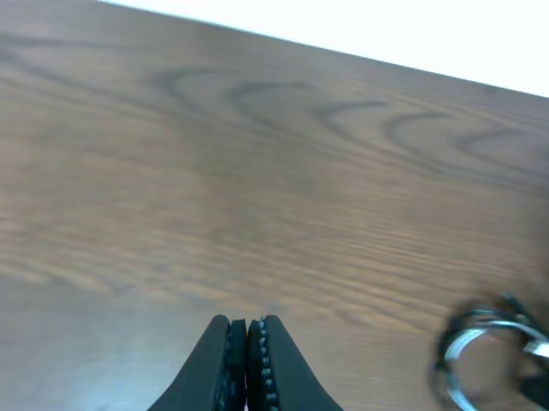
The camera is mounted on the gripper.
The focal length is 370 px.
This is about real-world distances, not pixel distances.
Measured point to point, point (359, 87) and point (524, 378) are 397 mm apart.
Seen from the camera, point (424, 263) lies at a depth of 452 mm.
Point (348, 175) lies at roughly 461 mm from the camera.
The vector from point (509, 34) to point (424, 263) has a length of 292 mm.
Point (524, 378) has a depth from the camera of 441 mm.
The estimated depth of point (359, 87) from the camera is 499 mm.
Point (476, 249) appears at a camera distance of 472 mm.
